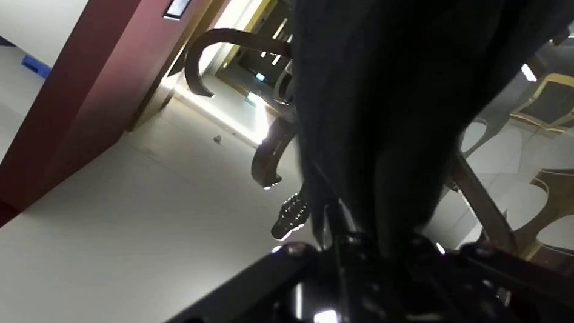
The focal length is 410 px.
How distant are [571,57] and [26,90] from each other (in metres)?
4.331

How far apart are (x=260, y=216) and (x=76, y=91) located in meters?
2.065

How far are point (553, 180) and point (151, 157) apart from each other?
299.1 centimetres

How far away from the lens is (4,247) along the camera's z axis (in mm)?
1673

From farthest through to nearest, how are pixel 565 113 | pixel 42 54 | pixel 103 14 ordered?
1. pixel 565 113
2. pixel 42 54
3. pixel 103 14

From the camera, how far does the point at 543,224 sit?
284.3cm

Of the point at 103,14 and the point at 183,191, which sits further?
the point at 183,191

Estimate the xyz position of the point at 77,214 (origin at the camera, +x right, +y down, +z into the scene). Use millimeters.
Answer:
(-1083, 277, 2122)

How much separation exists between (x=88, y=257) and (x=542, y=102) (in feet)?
12.313

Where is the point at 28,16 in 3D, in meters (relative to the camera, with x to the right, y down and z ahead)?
(-1.190, -0.670, 1.908)

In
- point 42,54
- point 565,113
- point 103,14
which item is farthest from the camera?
point 565,113

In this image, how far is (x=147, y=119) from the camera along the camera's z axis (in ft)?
12.737

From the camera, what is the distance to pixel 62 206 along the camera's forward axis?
2.102m

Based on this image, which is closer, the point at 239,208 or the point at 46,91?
the point at 46,91

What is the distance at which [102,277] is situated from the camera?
6.133 ft

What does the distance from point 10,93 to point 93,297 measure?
1323 millimetres

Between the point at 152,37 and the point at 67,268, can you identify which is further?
the point at 152,37

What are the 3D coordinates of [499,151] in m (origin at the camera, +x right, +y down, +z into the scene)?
(1.852, -0.083, 3.657)

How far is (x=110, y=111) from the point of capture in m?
2.352

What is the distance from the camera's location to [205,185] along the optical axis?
340.7 cm

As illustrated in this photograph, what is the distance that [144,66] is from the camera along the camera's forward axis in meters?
2.441

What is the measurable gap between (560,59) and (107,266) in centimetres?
417.2

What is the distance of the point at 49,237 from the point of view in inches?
73.72
